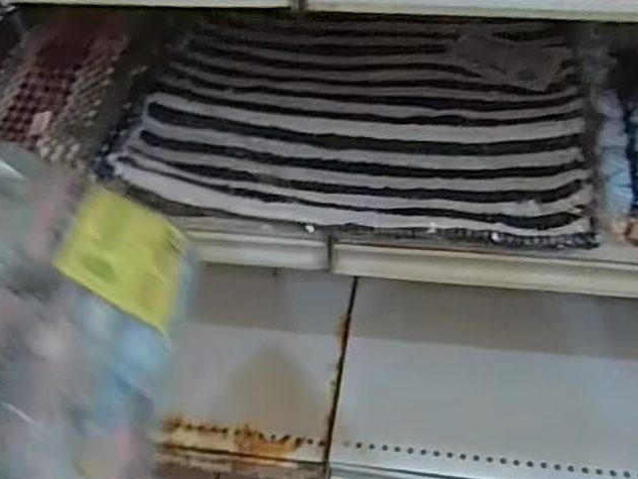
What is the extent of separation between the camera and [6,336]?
0.815ft

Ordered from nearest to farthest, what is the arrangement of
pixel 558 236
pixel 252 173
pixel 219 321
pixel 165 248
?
pixel 165 248 < pixel 558 236 < pixel 252 173 < pixel 219 321

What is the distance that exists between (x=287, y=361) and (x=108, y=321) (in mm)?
464

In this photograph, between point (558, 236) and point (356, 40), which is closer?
point (558, 236)

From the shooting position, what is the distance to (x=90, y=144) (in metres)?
0.56

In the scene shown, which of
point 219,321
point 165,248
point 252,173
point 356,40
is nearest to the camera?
point 165,248

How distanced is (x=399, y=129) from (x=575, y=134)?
15.1 cm

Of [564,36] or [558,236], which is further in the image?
[564,36]

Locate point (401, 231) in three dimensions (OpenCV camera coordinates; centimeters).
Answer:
(6.6, -0.7, 52.7)

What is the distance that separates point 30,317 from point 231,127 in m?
0.37

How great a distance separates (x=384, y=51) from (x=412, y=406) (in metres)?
0.35

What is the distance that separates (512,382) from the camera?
0.65 m

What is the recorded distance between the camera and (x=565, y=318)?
0.69 m

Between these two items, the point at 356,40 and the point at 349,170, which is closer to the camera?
the point at 349,170

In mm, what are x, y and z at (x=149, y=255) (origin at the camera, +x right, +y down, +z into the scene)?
(-95, 9, 381)

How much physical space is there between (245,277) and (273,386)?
0.13 m

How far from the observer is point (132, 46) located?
0.60 metres

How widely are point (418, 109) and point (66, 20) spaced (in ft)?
1.09

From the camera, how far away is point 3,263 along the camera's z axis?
27.9 centimetres

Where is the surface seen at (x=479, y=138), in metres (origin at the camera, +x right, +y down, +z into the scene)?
(0.141, -0.089, 0.581)

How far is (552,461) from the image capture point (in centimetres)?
62.8

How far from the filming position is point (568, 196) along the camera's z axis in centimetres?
51.9

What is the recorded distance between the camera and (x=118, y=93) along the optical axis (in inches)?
23.12
